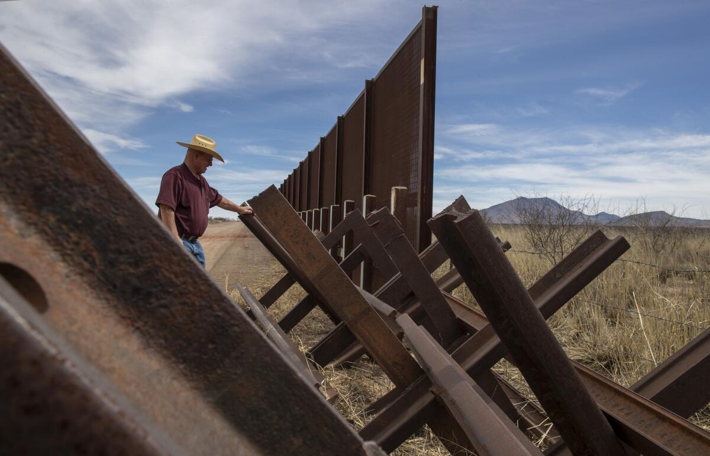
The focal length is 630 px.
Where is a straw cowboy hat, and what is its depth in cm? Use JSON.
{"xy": [202, 145], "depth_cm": 448.0}
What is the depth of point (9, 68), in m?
1.47
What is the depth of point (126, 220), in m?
1.51
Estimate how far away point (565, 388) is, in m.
2.09
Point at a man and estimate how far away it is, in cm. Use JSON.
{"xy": [192, 195], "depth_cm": 438.8}
